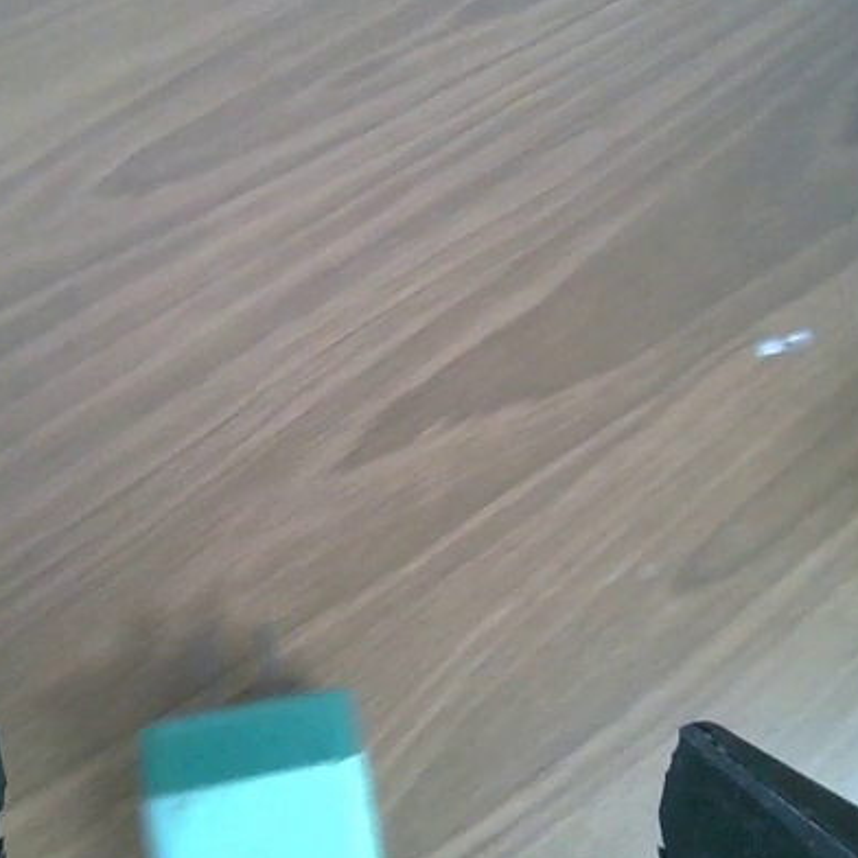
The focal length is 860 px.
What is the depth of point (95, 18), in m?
0.228
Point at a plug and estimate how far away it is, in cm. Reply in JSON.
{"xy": [263, 835], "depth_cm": 15.4}
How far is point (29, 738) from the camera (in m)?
0.176
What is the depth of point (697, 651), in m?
0.206
